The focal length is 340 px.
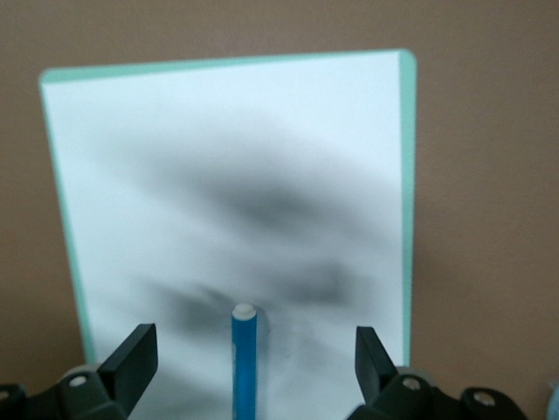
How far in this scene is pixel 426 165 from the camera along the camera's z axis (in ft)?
0.676

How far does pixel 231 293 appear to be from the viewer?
221mm

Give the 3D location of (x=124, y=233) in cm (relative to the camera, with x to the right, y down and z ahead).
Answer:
(-10.1, 1.4, 21.5)

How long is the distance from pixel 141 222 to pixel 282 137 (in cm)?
10.4

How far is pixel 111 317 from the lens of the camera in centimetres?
22.6

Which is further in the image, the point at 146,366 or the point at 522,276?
the point at 522,276

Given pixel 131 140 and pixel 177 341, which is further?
pixel 177 341

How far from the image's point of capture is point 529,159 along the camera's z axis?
8.05 inches

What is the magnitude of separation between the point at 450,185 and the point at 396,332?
0.331 feet

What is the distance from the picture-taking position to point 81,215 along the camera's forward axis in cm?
21.4

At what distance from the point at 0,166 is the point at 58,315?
103 mm

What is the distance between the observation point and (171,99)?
201mm

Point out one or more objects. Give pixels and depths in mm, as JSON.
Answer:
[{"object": "blue marker", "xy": [244, 362], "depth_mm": 217}]

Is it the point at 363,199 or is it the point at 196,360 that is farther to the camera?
the point at 196,360

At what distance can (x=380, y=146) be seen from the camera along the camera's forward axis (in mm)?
203

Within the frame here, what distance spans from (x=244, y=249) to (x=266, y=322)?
5.2 cm

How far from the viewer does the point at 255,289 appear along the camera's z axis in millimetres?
220

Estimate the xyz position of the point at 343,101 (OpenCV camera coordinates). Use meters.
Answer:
(0.037, -0.065, 0.199)
